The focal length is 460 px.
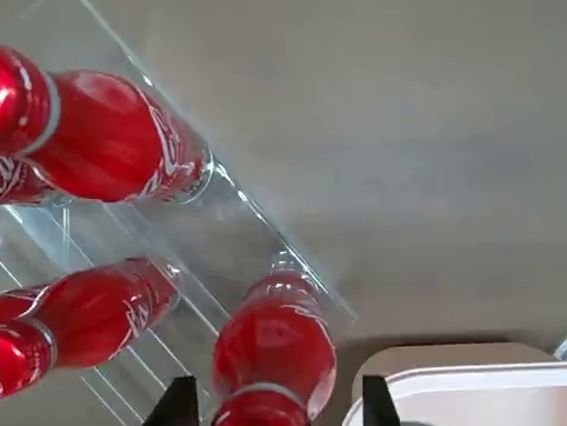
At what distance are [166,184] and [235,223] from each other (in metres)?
0.223

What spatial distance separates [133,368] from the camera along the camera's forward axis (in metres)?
0.450

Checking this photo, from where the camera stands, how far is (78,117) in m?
0.150

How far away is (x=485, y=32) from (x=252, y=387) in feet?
1.390

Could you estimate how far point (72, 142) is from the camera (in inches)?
5.98

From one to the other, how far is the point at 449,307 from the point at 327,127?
0.211 metres

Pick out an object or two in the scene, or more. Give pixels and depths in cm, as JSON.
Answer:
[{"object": "corner bottle", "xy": [272, 384], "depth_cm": 13.2}]

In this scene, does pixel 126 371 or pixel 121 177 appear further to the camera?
pixel 126 371

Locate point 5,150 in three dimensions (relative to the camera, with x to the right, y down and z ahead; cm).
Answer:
(-7.4, -1.7, 12.6)

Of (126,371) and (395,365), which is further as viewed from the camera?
(126,371)

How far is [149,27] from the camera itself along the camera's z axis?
1.458 ft

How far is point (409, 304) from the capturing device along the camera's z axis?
0.436 m

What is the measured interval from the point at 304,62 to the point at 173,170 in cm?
26.0

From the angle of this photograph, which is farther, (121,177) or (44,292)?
(44,292)

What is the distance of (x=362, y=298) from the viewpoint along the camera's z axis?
17.24 inches

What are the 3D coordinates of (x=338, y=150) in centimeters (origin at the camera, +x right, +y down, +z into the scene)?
(5.3, -6.0, 43.7)

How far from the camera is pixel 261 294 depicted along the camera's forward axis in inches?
8.71

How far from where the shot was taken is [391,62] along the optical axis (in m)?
0.433
